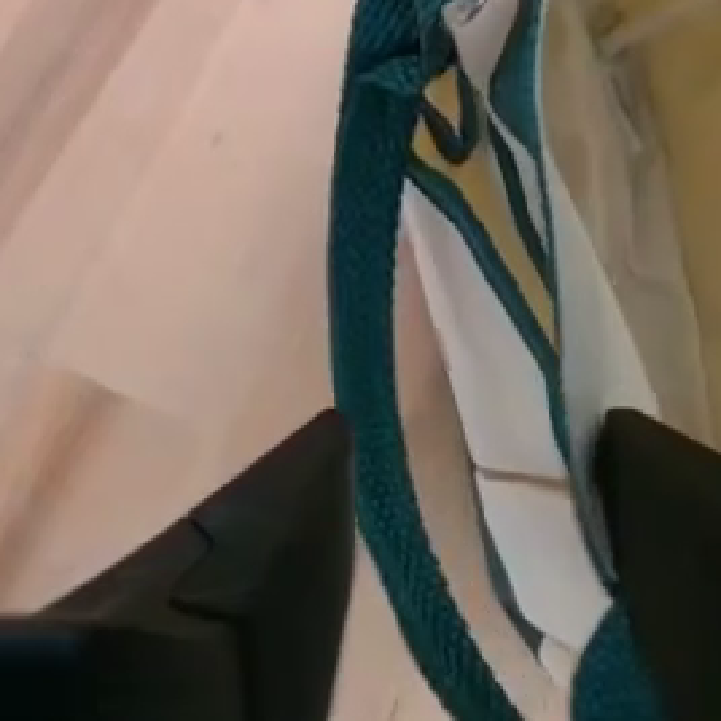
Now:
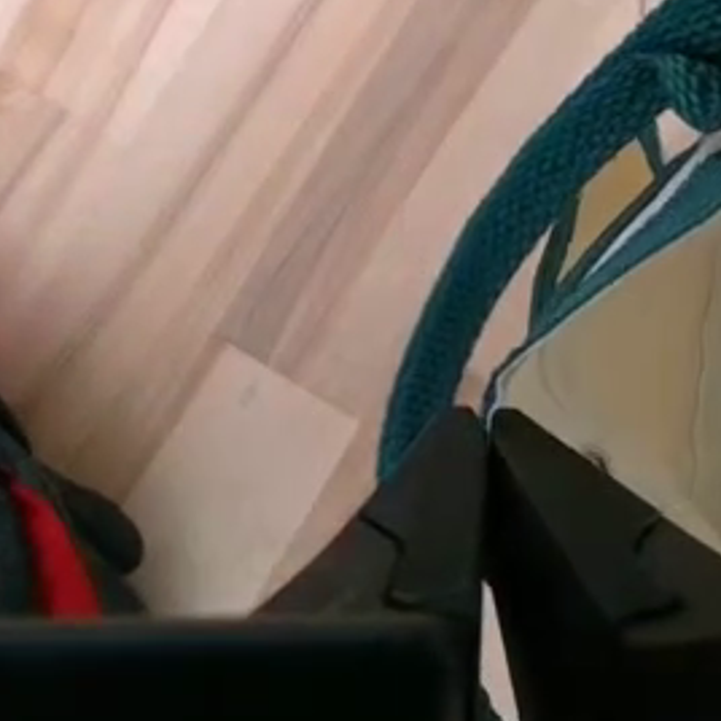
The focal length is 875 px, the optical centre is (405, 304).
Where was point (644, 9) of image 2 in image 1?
[267, 13]
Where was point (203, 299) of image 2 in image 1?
out of view
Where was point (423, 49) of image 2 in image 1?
[38, 55]
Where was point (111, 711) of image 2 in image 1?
on the gripper
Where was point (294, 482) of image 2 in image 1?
out of view
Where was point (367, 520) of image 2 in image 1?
on the gripper
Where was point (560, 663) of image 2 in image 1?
on the gripper
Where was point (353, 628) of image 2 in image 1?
on the gripper
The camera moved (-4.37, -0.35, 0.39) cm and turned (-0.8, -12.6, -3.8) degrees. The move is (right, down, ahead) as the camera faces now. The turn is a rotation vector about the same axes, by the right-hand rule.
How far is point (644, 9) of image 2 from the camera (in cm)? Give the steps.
Match in image 1: (267, 13)
Lens distortion: small
Without the rotation = (267, 13) rotated by (0.8, 12.6, 3.8) degrees = (480, 0)
Parallax in x = 480 - 644 = -164 px
Pixels from centre = 480 - 405 = 75 px
Depth = (focal length · move right - pixels from centre · move ahead) / parallax = (875 · (-4.37) - 75 · 0.39) / (-164) = (-3823.75 - 29.25) / (-164) = -3853 / (-164) = 23.5 cm
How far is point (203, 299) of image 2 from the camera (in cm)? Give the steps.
Match in image 1: out of view, so can't triangulate
Depth ≈ 22.8 cm
